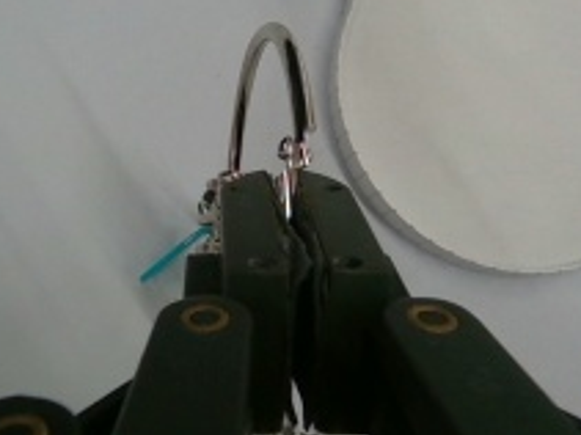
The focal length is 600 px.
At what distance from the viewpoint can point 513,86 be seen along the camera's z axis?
284mm

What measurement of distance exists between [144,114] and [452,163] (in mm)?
140

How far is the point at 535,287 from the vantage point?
0.286 metres

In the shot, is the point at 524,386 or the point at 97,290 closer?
the point at 524,386

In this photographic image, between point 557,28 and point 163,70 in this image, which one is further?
point 557,28

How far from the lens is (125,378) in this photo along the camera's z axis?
25.0cm

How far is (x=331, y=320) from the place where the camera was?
0.081 meters

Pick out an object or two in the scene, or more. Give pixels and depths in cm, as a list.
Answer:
- keychain (271, 105): 27.5 cm

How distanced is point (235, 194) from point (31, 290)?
16.8 cm

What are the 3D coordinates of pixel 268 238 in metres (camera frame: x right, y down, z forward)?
(-0.004, 0.003, 0.091)

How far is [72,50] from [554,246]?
0.764 ft

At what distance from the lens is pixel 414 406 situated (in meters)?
0.066

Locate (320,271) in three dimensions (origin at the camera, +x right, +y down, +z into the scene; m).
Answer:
(0.004, 0.007, 0.084)

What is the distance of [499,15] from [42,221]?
0.231 m

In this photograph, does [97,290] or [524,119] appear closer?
[97,290]

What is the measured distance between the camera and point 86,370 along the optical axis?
0.247 m

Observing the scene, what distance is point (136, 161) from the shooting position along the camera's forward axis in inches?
10.28

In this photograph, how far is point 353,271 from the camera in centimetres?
8.1
